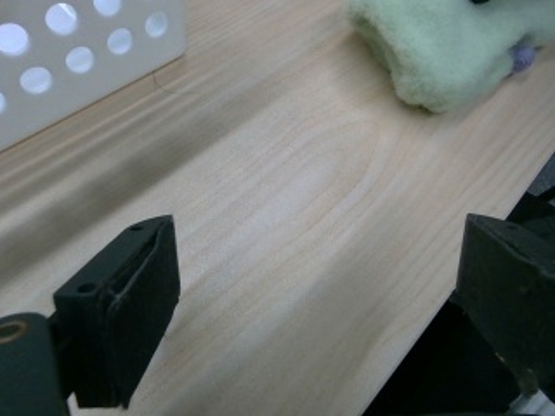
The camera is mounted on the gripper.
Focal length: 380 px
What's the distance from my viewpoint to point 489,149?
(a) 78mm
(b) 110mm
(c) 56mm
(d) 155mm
(d)
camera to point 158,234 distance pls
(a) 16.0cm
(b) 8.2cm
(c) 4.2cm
(b)
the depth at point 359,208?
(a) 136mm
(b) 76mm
(a)
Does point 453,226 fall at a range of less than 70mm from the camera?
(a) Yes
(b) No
(b)
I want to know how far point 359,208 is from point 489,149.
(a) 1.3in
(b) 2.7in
(b)
